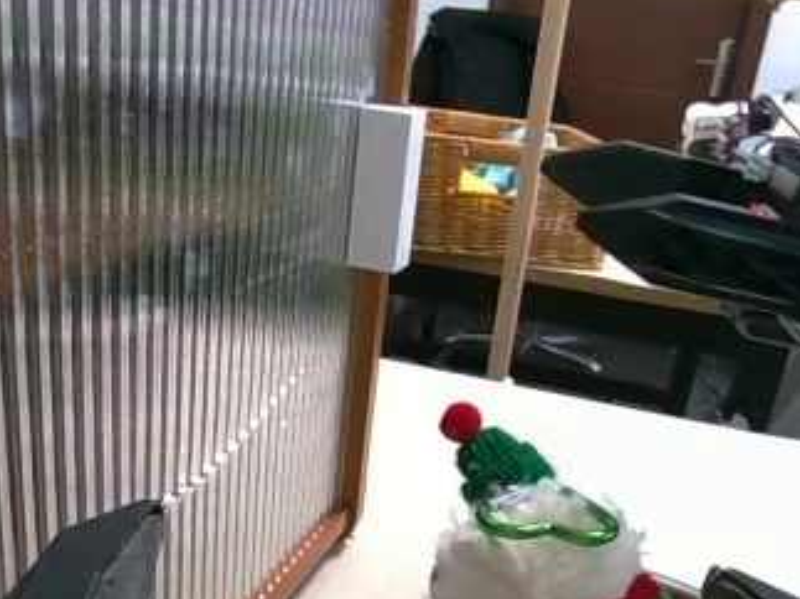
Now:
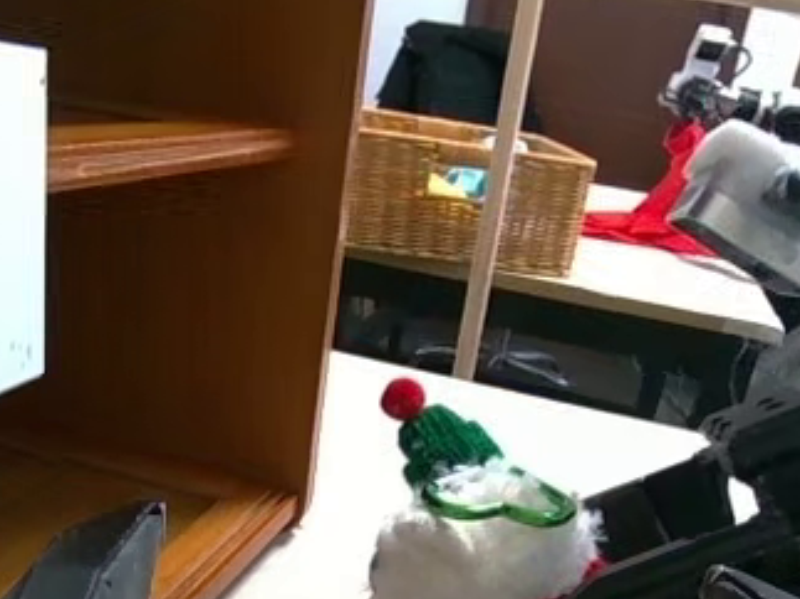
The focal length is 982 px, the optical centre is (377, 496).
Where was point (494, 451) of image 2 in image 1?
[545, 472]
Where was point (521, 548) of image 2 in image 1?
[569, 564]
